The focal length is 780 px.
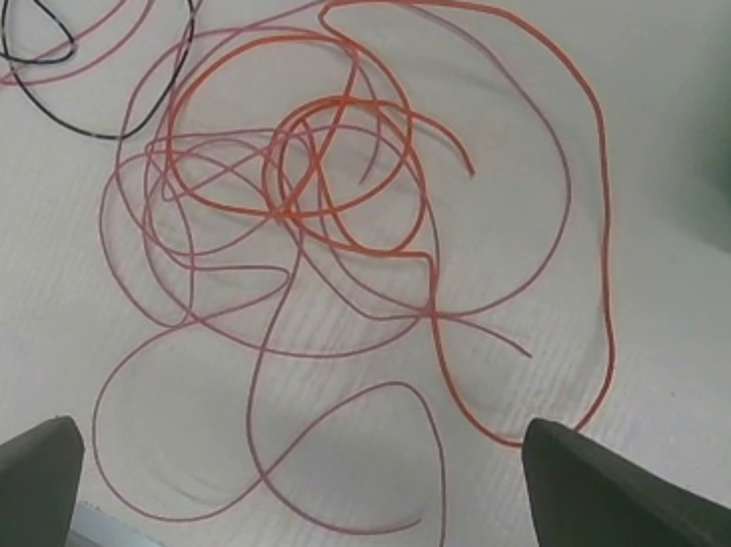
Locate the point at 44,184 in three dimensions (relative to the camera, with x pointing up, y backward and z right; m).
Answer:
(0.037, -0.316, -0.132)

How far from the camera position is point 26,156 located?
31.8 centimetres

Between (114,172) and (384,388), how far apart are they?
13.8cm

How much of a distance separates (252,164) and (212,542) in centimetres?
15.0

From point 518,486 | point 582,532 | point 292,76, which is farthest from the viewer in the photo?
point 292,76

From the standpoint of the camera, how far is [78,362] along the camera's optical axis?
30.6cm

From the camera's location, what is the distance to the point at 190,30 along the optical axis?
1.056ft

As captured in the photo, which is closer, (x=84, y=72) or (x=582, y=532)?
(x=582, y=532)

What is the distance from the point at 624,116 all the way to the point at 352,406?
15.1cm

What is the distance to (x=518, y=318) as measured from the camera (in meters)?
0.300

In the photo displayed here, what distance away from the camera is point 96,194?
1.033 feet

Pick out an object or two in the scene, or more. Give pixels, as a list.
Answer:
- black cable (40, 32)
- orange cable (350, 144)

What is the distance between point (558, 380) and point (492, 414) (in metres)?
0.027

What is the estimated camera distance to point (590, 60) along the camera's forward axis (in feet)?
1.034

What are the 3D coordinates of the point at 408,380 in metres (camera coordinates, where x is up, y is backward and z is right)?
(-0.041, -0.299, 0.017)

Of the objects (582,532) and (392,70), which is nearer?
(582,532)

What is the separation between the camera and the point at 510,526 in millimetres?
294

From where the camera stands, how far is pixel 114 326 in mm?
307
